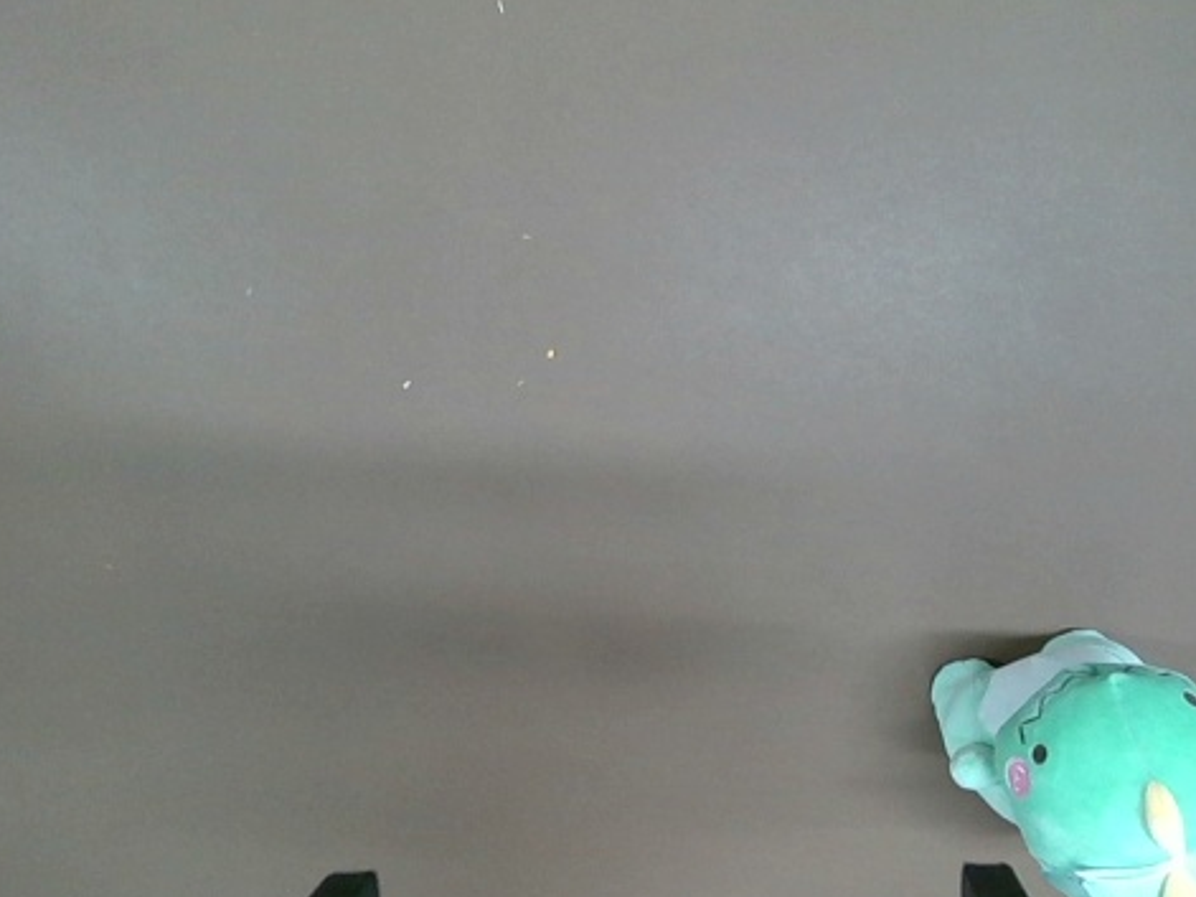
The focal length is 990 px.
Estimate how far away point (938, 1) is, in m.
0.50
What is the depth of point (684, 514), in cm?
55.2
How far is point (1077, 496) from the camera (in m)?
0.55
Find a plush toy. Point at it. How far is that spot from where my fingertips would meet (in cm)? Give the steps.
Where the fingertips would meet: at (672, 885), depth ≈ 16.4 cm
Plush toy: at (1100, 750), depth ≈ 39.4 cm
Ahead = object depth - fingertip depth = 39.4 - 16.4 = 23.0 cm
Right of the fingertips ≈ 15.7 cm
Down from the fingertips ≈ 3.0 cm
Total distance = √(ahead² + right² + down²) = √(23.0² + 15.7² + 3.0²) = 28.0 cm
